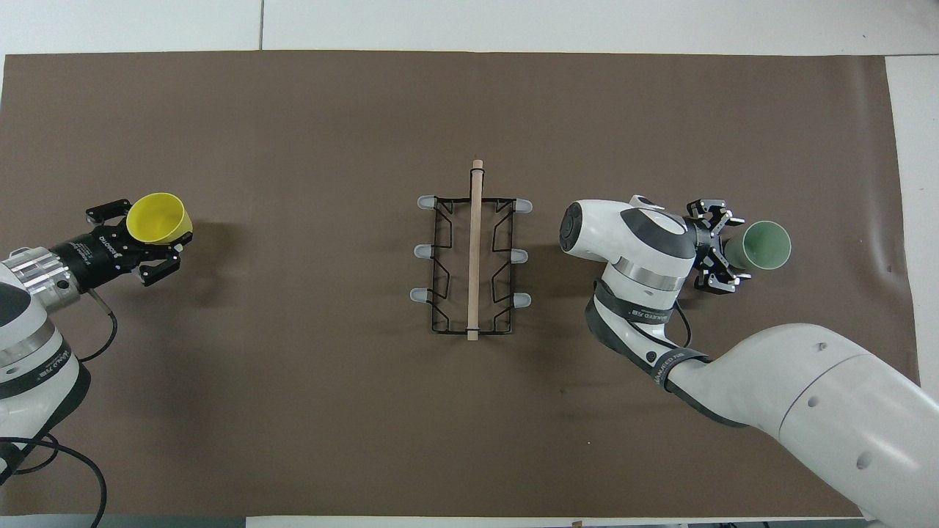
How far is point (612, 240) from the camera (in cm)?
63.4
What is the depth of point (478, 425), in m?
0.82
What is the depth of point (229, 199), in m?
0.87
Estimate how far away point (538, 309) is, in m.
0.85
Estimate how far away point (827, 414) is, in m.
0.40
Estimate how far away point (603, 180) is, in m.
0.88
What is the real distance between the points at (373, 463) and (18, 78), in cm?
93.2
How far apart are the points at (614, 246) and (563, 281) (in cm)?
22.7
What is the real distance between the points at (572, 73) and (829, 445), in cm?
70.3
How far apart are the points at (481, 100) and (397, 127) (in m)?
0.16
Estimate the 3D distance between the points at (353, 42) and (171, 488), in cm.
81.4
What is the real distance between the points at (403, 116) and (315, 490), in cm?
64.7
